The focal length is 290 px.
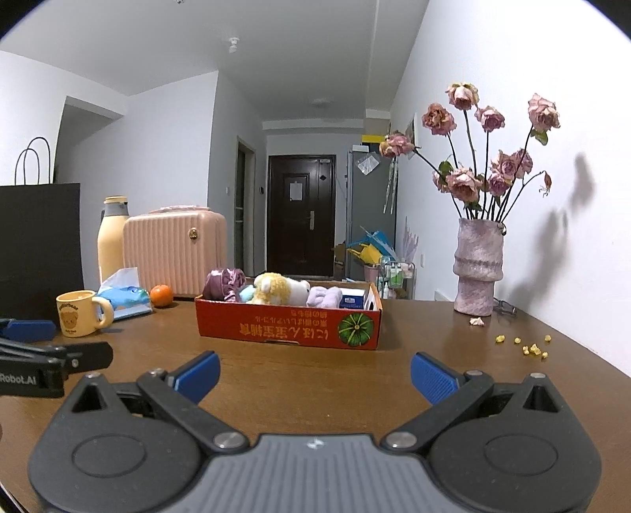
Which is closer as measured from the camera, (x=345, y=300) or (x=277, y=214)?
(x=345, y=300)

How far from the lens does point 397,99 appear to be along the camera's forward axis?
9.184 ft

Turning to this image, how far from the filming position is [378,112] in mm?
3459

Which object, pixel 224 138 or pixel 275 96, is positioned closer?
pixel 224 138

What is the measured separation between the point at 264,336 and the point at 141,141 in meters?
3.470

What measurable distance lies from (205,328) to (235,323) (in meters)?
0.065

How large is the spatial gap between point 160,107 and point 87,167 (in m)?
1.369

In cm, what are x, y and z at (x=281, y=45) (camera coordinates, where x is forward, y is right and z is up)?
(216.0, -34.2, 234.5)

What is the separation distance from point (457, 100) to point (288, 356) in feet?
2.052

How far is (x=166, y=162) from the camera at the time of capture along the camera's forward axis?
275.9 cm

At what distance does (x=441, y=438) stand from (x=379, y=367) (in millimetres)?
385

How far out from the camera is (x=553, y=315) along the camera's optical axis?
0.573 metres

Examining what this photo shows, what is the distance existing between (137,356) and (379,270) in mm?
2322

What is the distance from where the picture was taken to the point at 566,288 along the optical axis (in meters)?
0.522

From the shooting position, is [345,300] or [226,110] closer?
[345,300]

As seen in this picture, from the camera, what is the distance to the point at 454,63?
1.081 meters

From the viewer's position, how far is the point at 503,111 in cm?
74.5

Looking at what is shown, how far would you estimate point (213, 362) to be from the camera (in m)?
0.121

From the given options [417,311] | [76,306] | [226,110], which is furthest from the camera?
[226,110]

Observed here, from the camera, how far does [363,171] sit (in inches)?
121.19

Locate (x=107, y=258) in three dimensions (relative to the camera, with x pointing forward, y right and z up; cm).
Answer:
(74.8, -65.4, 8.3)

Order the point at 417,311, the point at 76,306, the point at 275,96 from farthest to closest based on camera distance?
the point at 275,96 > the point at 417,311 > the point at 76,306

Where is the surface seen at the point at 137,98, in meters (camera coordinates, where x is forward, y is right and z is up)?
(2.619, -2.255, 2.354)
